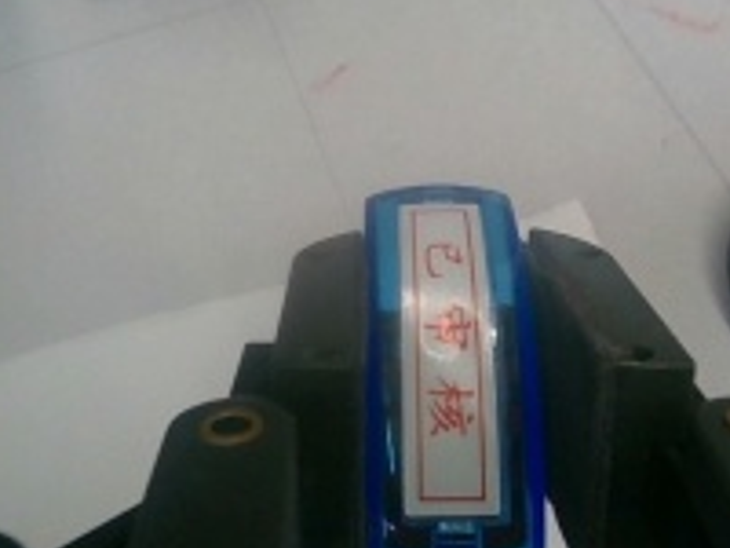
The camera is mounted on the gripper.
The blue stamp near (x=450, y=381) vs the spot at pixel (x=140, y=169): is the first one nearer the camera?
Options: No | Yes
Yes
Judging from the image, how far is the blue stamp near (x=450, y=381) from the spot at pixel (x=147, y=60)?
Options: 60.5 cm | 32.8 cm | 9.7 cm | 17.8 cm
17.8 cm
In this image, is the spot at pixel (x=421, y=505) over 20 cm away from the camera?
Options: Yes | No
No
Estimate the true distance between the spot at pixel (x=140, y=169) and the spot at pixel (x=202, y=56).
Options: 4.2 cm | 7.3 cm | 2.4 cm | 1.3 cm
4.2 cm
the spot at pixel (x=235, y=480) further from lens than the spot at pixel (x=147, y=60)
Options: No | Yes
No
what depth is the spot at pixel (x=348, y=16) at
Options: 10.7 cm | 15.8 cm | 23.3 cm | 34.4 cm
23.3 cm
